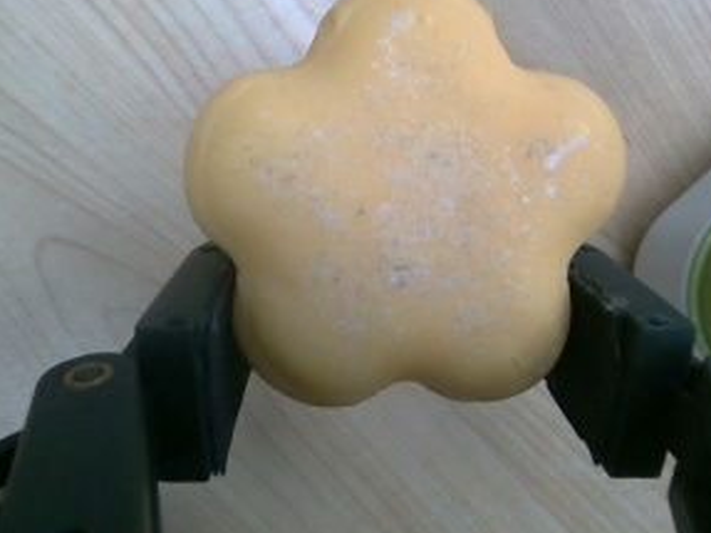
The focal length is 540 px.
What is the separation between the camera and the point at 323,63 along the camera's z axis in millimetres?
72

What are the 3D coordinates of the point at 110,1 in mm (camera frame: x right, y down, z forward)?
(-56, -60, 121)

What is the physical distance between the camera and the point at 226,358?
77 mm

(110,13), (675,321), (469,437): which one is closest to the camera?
(675,321)

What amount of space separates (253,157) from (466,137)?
0.03 m

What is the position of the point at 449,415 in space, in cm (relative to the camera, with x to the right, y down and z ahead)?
(2.6, 4.1, 14.8)

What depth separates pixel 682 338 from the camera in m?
0.07

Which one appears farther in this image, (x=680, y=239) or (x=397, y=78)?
(x=680, y=239)

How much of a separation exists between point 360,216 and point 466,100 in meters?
0.02

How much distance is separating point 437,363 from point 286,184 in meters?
0.03

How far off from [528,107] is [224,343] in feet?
0.17

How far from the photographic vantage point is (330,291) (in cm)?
7.4

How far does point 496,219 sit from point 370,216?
0.69 inches

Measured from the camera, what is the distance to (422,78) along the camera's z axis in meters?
0.07

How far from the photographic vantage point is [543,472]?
0.15 metres

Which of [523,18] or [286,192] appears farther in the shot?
[523,18]

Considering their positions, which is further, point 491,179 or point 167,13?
point 167,13

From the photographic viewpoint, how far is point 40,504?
0.05m

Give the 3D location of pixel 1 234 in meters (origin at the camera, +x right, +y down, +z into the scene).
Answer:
(-0.081, -0.007, 0.123)

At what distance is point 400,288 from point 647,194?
0.11m

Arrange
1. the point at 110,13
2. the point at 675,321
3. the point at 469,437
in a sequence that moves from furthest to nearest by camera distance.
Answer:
the point at 469,437
the point at 110,13
the point at 675,321

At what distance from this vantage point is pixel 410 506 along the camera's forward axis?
14.9cm

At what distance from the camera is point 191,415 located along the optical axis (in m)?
0.07
